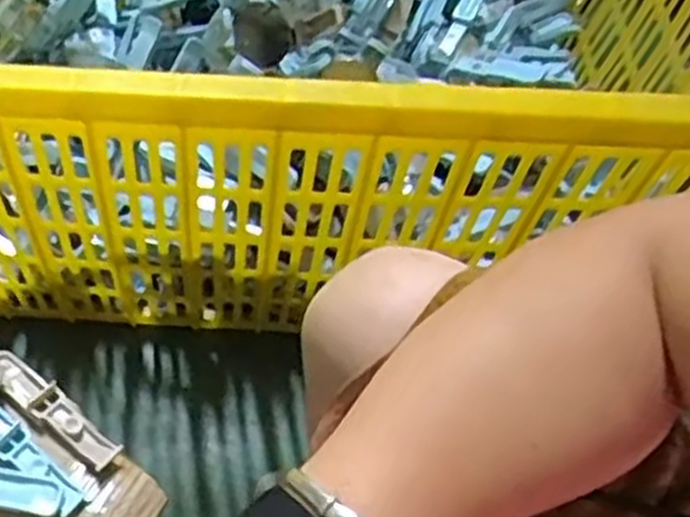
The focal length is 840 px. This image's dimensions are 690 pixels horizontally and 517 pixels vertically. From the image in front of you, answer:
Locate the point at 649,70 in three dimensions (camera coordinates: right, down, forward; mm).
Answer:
(314, -196, 966)

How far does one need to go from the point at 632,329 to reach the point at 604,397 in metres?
0.026

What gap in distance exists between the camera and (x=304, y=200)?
0.648 m

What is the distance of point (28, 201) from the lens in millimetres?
659

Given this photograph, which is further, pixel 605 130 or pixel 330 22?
pixel 330 22

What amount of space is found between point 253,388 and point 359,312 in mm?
487

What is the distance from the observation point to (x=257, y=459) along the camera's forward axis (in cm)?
81.0

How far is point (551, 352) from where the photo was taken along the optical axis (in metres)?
0.317

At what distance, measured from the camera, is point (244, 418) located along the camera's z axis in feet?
2.745

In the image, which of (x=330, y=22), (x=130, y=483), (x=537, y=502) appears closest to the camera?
(x=537, y=502)

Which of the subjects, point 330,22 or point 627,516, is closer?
point 627,516

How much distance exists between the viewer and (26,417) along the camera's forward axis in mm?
467

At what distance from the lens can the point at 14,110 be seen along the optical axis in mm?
515

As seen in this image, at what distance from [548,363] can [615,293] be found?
0.117 ft

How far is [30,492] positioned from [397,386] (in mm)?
232

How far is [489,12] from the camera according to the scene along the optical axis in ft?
3.534

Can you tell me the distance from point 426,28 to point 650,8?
228 millimetres

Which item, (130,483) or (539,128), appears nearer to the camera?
(130,483)

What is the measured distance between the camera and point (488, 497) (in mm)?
319

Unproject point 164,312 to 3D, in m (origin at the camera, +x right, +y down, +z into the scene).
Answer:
(-0.185, 0.055, 0.845)

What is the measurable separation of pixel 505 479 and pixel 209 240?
0.436 meters

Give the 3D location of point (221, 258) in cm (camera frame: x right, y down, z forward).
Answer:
(-10.8, 0.0, 72.8)

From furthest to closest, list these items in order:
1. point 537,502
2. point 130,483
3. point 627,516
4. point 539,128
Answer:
point 539,128, point 130,483, point 627,516, point 537,502
